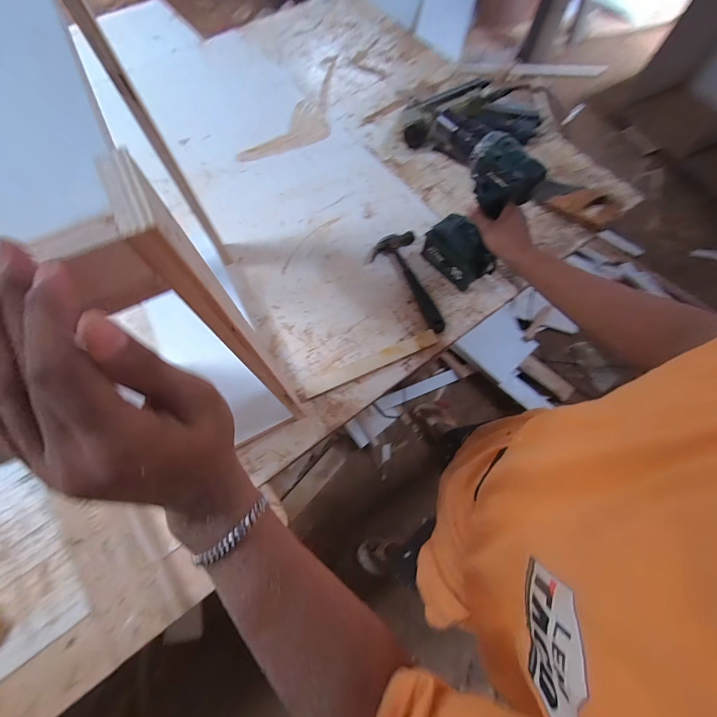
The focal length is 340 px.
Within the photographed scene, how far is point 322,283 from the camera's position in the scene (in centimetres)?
73.8

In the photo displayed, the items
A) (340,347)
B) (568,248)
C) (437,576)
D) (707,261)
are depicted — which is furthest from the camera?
(707,261)

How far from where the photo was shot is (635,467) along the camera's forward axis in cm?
22.1

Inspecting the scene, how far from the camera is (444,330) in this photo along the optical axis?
0.686 metres

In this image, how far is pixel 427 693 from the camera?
22.5cm

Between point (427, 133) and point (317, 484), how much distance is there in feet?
3.961

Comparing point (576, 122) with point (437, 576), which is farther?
point (576, 122)

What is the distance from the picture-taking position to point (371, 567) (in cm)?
121.5

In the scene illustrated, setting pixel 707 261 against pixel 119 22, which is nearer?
pixel 119 22

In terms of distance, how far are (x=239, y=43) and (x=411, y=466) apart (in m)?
1.508

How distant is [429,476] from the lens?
1332 mm

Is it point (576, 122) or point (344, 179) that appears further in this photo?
point (576, 122)

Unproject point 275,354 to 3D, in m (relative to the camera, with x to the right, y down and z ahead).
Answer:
(-0.163, -0.008, 0.673)

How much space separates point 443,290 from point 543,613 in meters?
0.608

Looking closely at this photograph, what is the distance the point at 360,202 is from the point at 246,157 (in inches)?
12.67

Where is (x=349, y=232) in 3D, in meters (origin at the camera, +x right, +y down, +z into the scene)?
(-0.020, -0.288, 0.782)

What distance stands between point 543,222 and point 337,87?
0.702 metres

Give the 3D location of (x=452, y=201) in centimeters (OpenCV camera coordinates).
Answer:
(22.6, -37.5, 81.6)

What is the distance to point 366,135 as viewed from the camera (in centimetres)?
90.7

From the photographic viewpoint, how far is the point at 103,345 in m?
0.141

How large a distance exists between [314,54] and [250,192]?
0.619 meters

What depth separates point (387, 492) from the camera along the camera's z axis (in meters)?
1.345

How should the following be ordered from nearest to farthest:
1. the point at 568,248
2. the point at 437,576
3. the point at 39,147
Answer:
the point at 39,147 < the point at 437,576 < the point at 568,248
